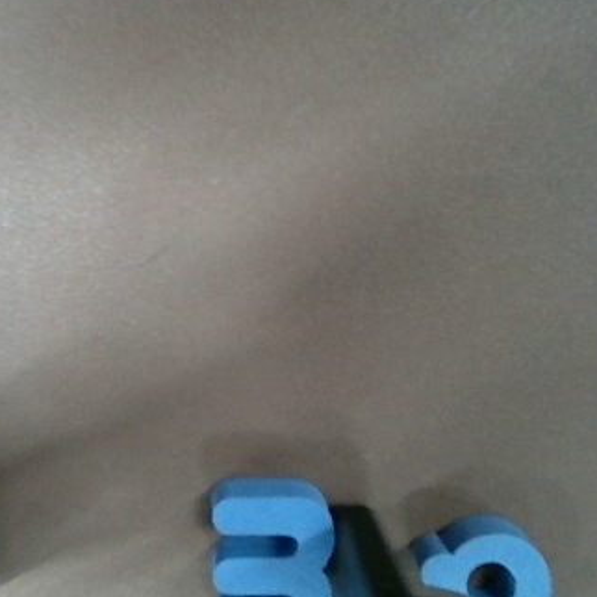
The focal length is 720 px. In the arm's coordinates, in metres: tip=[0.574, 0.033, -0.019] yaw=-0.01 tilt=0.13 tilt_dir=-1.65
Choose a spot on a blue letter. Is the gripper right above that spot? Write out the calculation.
Blue letter: pixel (267, 586)
Where the gripper would land: (162, 550)
Error right in the image ≈ 0.022 m
Error up in the image ≈ 0.004 m
Image right, in the arm's axes = (cos(yaw), sin(yaw)) = (cos(-0.01), sin(-0.01)) = (1.000, -0.010)
Image up, in the arm's axes = (-sin(yaw), cos(yaw)) = (0.010, 1.000)
Move = error right × image right + error up × image up = 0.022 × (1.000, -0.010) + 0.004 × (0.010, 1.000) = (0.022, 0.004) m
Target = tip + move = (0.574, 0.033) + (0.022, 0.004) = (0.596, 0.037) m
Length of the move = √(0.022² + 0.004²) = 0.022 m
Lined up (within 0.02 m)? 0.022 ≥ 0.02, so no
